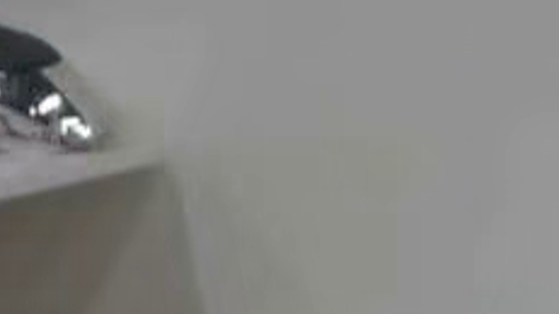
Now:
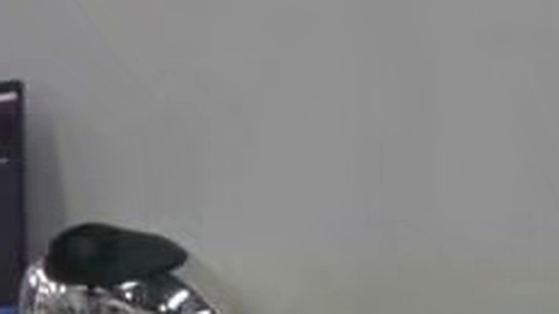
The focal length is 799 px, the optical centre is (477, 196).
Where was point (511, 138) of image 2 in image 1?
out of view
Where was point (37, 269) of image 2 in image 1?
out of view
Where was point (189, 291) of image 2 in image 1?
[60, 95]
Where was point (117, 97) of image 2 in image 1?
out of view
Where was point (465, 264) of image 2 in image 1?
[347, 110]
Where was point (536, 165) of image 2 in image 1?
[429, 22]
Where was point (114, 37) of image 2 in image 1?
out of view
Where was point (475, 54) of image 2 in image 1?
out of view
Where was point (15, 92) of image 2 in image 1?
out of view
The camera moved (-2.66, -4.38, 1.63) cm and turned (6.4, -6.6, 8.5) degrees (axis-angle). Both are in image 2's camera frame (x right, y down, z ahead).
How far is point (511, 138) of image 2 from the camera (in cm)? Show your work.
Match in image 1: out of view, so can't triangulate
Depth by eye ~ 68.1 cm
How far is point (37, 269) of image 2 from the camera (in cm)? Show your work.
Match in image 1: out of view, so can't triangulate
Depth by eye ~ 68.4 cm
